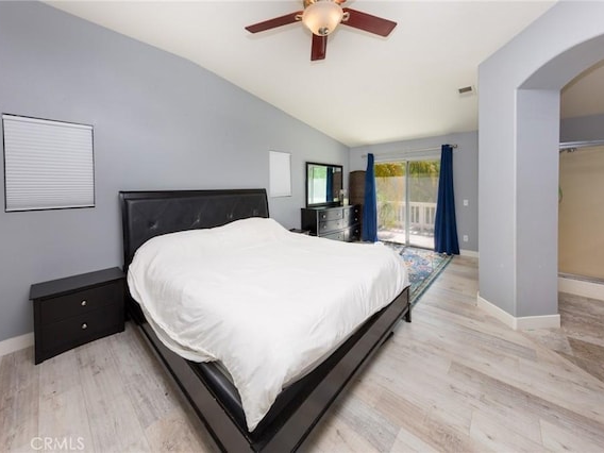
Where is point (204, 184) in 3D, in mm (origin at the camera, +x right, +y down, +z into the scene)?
(-1190, -516, 3178)

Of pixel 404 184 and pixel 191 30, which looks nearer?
pixel 191 30

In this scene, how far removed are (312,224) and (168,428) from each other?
3.33 m

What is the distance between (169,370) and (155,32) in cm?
290

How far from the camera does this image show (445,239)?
15.1 ft

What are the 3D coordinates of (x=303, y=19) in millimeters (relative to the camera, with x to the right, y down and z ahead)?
(14, -1324, 1633)

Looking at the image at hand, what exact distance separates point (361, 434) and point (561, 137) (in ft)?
13.7

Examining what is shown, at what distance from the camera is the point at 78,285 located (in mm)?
2115

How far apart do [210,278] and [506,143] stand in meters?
2.73

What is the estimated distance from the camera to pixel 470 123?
4.02 meters

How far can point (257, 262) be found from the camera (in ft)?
6.88

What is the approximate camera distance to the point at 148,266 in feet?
6.89

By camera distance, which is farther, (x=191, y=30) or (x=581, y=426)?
(x=191, y=30)

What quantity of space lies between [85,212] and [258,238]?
1572mm

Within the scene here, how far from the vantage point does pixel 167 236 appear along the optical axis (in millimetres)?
2410

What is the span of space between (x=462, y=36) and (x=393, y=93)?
111cm

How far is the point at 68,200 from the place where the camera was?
89.6 inches

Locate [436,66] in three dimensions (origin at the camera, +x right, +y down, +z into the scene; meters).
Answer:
(1.43, -1.69, 2.64)

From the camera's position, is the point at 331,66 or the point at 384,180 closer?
the point at 331,66

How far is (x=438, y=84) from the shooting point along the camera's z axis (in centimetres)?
299

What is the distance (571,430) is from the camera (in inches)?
50.8

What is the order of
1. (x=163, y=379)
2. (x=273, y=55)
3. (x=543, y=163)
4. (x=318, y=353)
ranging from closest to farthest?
(x=318, y=353) < (x=163, y=379) < (x=543, y=163) < (x=273, y=55)

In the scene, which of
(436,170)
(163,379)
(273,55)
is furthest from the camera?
(436,170)
